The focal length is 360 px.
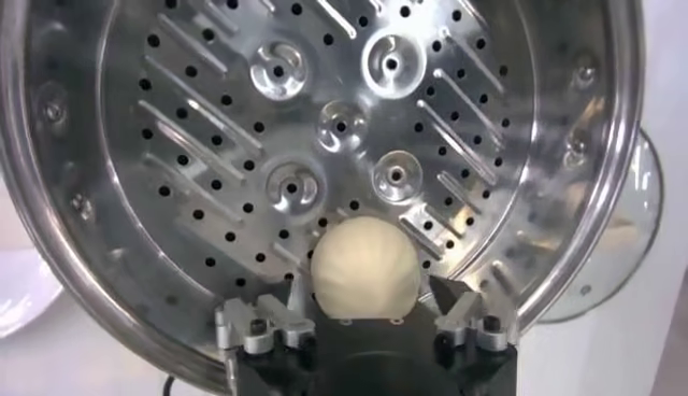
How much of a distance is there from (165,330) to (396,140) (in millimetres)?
175

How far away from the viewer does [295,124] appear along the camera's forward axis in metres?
0.223

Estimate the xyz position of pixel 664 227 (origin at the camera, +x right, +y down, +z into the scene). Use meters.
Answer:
(0.439, 0.032, 0.484)

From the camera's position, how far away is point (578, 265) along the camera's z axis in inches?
8.02

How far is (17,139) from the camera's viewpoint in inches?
5.53

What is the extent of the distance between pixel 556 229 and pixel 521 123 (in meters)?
0.081

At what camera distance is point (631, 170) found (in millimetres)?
449

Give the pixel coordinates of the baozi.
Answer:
[363,267]

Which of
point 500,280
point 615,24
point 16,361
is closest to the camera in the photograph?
point 615,24

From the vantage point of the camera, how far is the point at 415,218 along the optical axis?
25.5cm

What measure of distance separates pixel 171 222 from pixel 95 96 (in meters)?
0.082

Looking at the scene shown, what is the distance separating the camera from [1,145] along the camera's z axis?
0.137 metres

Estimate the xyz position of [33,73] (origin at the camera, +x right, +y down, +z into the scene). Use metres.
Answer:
(-0.129, -0.054, 0.145)

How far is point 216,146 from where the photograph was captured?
0.219m

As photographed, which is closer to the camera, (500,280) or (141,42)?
(141,42)

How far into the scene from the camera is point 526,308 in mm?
208

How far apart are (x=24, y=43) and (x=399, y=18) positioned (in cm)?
18.6

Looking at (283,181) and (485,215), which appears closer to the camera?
(283,181)
